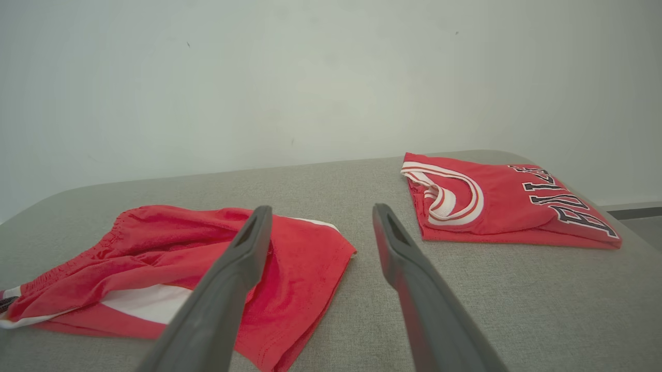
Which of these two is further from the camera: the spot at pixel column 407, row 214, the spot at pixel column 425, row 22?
the spot at pixel column 425, row 22

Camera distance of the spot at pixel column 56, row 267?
0.271 metres

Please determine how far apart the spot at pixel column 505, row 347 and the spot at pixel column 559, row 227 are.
0.162 metres

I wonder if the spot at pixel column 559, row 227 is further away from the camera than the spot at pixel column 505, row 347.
yes

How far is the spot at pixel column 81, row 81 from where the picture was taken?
0.582 metres

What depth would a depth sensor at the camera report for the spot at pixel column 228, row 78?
0.576 metres

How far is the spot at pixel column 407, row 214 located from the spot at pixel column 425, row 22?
0.439 metres

